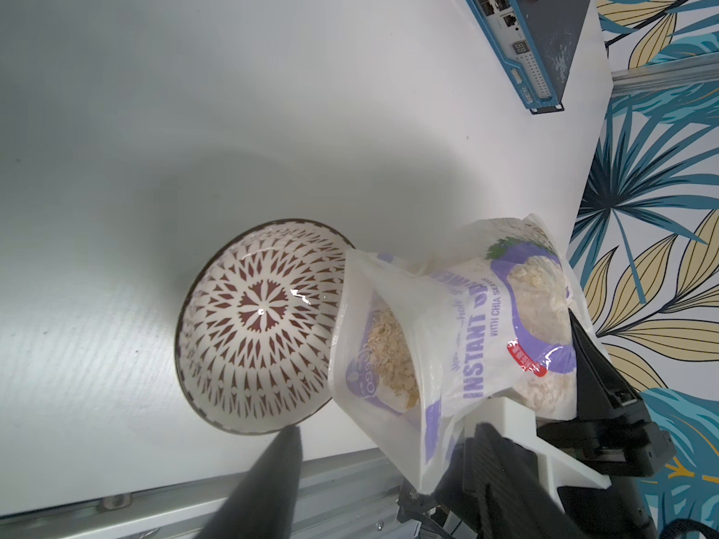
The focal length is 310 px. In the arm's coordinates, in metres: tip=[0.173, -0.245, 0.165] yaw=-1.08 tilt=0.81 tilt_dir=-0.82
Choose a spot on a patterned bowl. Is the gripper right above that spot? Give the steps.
Patterned bowl: at (257, 317)
Spot straight below the gripper: (224, 303)
Offset right in the picture ≈ 0.020 m
Offset up in the picture ≈ -0.016 m
Picture right, in the arm's axes = (cos(yaw), sin(yaw)) = (cos(-1.08), sin(-1.08)) = (0.471, -0.882)
Picture up, in the arm's axes = (-sin(yaw), cos(yaw)) = (0.882, 0.471)
Move = offset right · picture right + offset up · picture up = 0.020 · (0.471, -0.882) + (-0.016) · (0.882, 0.471) = (-0.005, -0.025) m
Target = tip + move = (0.173, -0.245) + (-0.005, -0.025) = (0.168, -0.270) m
Length of the move = √((-0.005)² + (-0.025)²) = 0.025 m
Lined up (within 0.02 m)? 0.025 ≥ 0.02, so no
